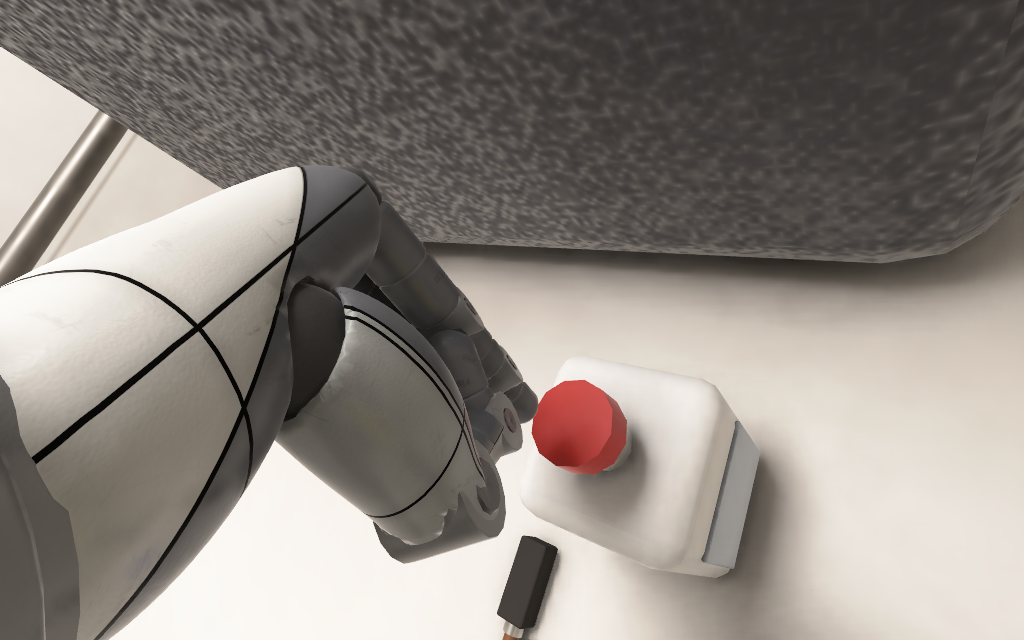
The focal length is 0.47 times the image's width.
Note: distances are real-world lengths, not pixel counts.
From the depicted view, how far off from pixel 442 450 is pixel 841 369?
314mm

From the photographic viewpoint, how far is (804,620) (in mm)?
276

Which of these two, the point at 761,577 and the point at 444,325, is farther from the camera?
the point at 761,577

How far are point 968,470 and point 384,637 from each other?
16.34 inches

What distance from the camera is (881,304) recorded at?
1.053 ft

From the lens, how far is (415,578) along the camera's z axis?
41.6cm

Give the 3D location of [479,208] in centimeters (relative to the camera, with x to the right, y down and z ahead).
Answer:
(-2.7, -9.2, 41.1)

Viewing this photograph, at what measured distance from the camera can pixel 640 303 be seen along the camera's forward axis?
41.3cm

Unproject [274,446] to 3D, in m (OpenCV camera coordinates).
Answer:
(-0.280, 0.149, 0.590)

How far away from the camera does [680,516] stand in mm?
215

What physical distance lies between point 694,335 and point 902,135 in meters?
0.192

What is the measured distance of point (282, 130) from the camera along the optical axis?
409 mm

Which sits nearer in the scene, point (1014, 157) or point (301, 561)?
point (1014, 157)

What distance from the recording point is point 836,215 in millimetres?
267

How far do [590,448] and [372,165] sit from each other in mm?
309

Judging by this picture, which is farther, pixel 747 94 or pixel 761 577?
pixel 761 577

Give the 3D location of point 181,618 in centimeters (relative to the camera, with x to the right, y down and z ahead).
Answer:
(-36.2, 32.7, 54.8)

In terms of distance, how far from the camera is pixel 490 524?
108mm

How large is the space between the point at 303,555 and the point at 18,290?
514 millimetres

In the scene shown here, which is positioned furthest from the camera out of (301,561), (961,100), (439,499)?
(301,561)

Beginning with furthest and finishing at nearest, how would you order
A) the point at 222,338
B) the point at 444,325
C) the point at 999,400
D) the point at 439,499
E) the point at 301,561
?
1. the point at 301,561
2. the point at 999,400
3. the point at 444,325
4. the point at 439,499
5. the point at 222,338

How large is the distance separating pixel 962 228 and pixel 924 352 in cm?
8.0

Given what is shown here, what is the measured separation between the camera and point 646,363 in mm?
388
